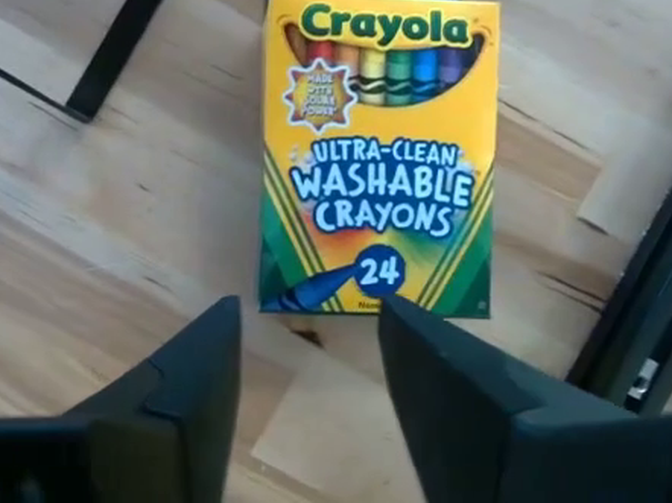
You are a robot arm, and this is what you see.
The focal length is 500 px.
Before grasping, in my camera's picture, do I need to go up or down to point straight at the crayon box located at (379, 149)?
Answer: up
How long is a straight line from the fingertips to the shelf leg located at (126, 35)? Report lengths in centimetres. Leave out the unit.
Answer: 12.9
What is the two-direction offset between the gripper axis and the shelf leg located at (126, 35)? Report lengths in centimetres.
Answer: left 6.3, then up 6.0
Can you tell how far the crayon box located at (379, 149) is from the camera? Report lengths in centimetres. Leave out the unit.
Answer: 15.1
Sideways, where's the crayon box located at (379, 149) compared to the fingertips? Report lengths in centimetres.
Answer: right 2.2
